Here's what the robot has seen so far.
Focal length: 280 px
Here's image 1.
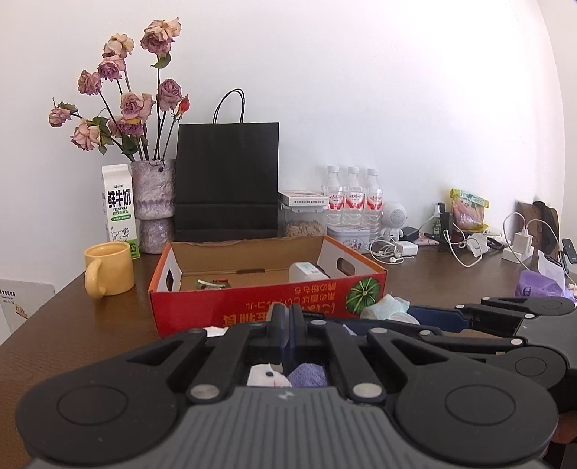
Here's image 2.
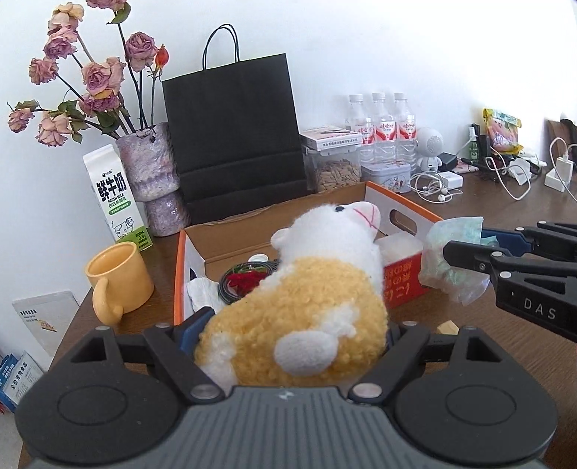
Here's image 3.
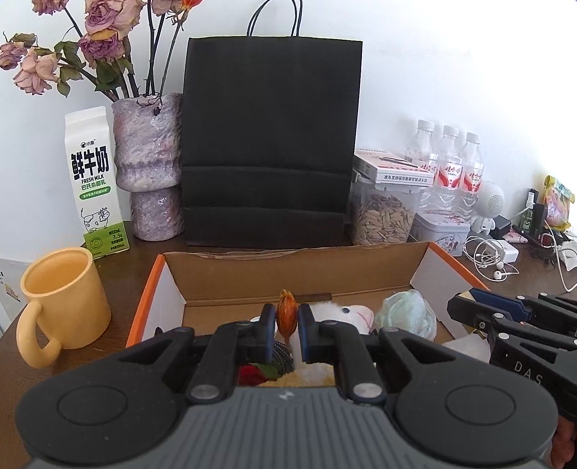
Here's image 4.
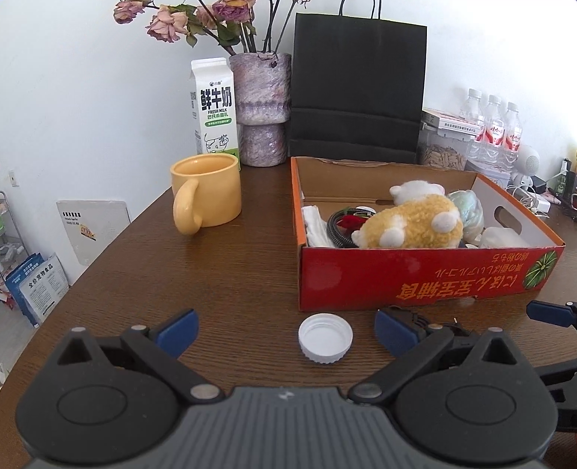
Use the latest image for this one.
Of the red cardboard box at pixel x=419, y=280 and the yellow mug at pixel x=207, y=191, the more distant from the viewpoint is the yellow mug.
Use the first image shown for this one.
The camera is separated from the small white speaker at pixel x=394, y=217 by 78.9 cm.
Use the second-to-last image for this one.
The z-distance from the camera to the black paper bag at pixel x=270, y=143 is 38.5 cm.
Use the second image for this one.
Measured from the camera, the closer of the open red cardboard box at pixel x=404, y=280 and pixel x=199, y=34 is the open red cardboard box at pixel x=404, y=280.
